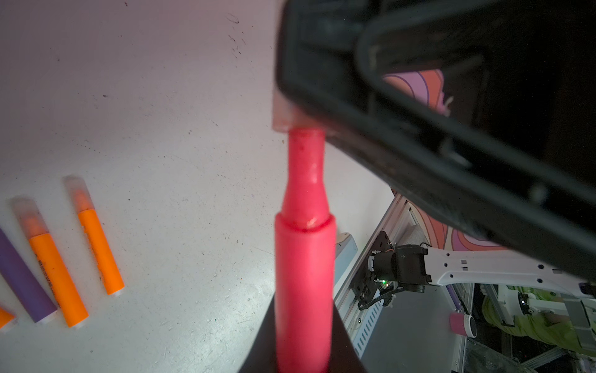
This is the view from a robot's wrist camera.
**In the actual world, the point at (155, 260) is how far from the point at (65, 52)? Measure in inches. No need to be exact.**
11 in

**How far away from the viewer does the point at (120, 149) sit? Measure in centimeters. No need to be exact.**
28 cm

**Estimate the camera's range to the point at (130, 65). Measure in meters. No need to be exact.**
0.31 m

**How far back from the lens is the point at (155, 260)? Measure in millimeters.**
274 mm

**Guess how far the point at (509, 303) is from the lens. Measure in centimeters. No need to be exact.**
104 cm

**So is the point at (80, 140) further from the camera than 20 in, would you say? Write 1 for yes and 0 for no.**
0

